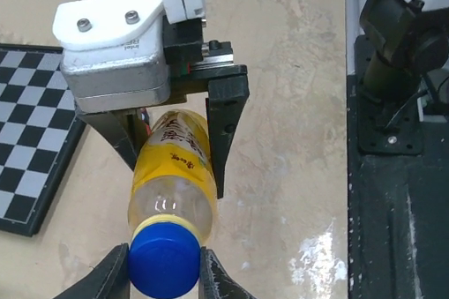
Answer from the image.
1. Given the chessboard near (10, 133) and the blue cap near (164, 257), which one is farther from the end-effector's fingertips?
The chessboard.
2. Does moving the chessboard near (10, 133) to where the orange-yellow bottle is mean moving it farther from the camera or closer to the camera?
Closer.
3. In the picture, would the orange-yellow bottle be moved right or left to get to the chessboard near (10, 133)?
Left.
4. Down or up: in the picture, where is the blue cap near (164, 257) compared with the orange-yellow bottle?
Down.
